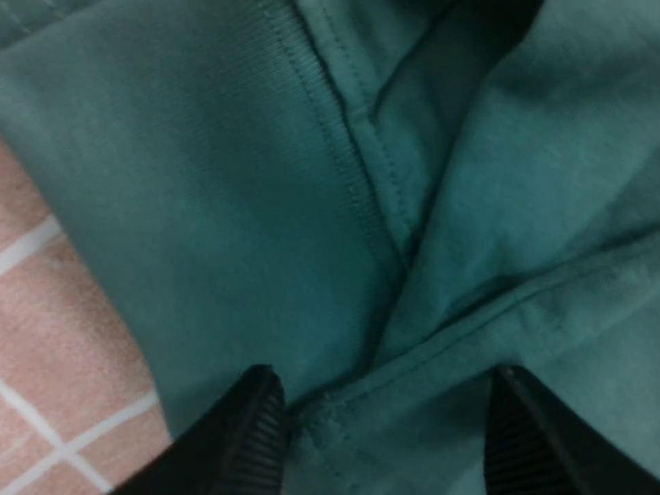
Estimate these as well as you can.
pixel x=411, y=27 z distance from camera: 10.7 cm
pixel x=245, y=198 z distance from camera: 11.6 cm
pixel x=336, y=315 camera range: 12.1 cm
distance camera to pixel x=370, y=166: 11.1 cm
depth to pixel x=133, y=168: 11.3 cm
pixel x=633, y=115 distance to camera: 10.0 cm
pixel x=581, y=124 range from camera: 10.0 cm
